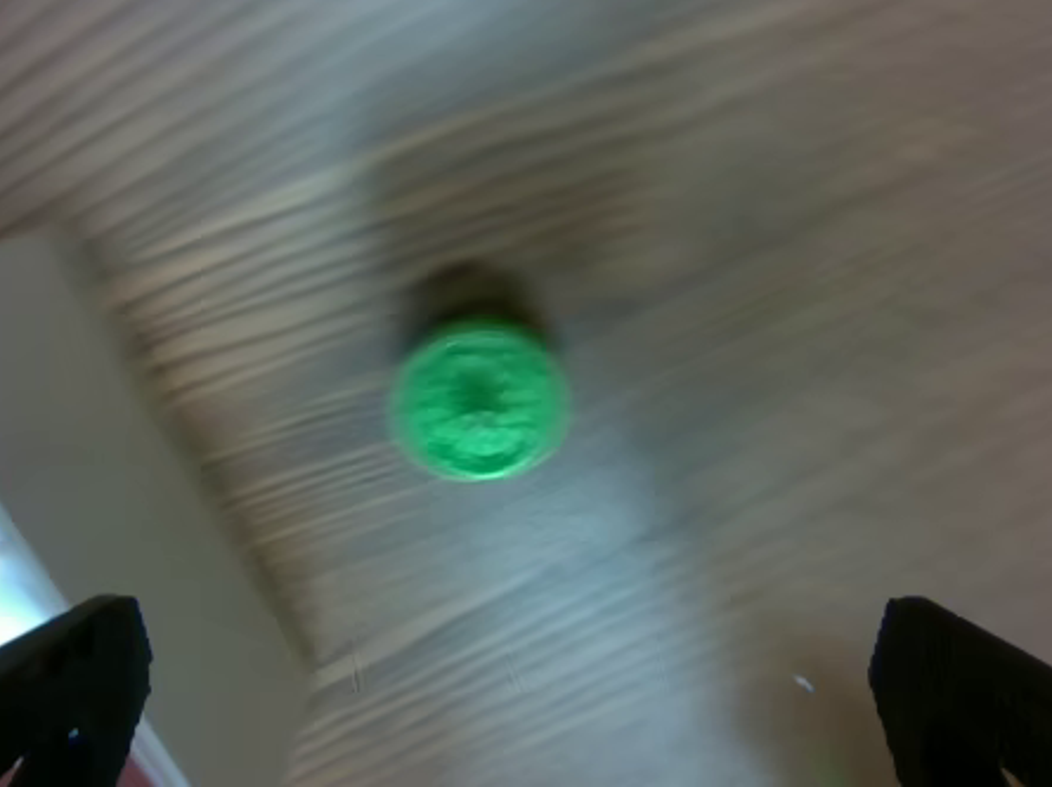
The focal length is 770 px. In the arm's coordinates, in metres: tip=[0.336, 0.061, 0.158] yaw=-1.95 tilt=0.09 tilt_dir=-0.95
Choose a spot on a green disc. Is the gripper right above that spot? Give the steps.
Green disc: at (481, 393)
Going straight down, the gripper lands at: (473, 292)
Gap right in the picture ≈ 0.002 m
Gap up in the picture ≈ -0.026 m
Picture right, in the arm's axes = (cos(yaw), sin(yaw)) = (cos(-1.95), sin(-1.95)) = (-0.370, -0.929)
Picture up, in the arm's axes = (-sin(yaw), cos(yaw)) = (0.929, -0.370)
Move = gap right × picture right + gap up × picture up = 0.002 × (-0.370, -0.929) + (-0.026) × (0.929, -0.370) = (-0.025, 0.008) m
New position = tip + move = (0.336, 0.061) + (-0.025, 0.008) = (0.311, 0.069) m
Distance to move = √((-0.025)² + 0.008²) = 0.026 m
Lined up (within 0.02 m)? 0.026 ≥ 0.02, so no
